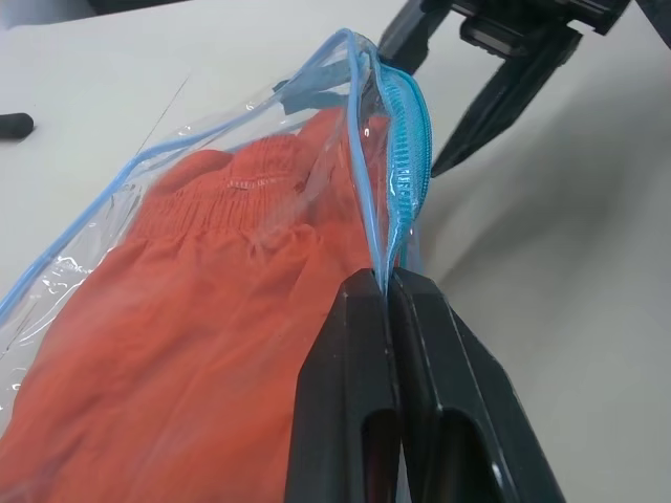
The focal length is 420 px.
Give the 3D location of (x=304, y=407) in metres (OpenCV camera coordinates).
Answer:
(-0.004, 0.022, 0.059)

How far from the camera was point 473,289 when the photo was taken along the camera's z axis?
0.656ft

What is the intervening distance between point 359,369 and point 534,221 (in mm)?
190

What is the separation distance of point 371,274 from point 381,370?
3.0 cm

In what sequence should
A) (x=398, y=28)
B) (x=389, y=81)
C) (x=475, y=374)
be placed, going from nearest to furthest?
(x=475, y=374), (x=389, y=81), (x=398, y=28)

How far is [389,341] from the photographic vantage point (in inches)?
2.70

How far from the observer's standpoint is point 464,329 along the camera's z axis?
0.227ft

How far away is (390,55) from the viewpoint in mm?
190

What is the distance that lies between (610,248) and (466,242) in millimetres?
68

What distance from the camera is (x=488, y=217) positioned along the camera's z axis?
226mm

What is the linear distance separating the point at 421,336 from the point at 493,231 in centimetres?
17.0

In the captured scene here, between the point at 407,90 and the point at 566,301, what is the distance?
124 millimetres

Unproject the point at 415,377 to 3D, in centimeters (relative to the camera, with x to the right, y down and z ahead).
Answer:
(1.2, 1.9, 6.3)

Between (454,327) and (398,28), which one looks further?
(398,28)

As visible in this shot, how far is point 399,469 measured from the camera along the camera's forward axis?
0.07 meters

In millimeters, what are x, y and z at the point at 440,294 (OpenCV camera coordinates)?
(19, 8, 75)

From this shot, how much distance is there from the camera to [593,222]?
211mm

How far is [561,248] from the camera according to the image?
0.20m

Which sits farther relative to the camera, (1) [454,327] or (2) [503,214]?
(2) [503,214]

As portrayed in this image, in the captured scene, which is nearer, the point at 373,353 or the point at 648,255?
the point at 373,353

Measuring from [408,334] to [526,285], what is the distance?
0.491 ft

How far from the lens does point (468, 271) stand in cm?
20.7

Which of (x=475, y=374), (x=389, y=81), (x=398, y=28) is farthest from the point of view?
(x=398, y=28)
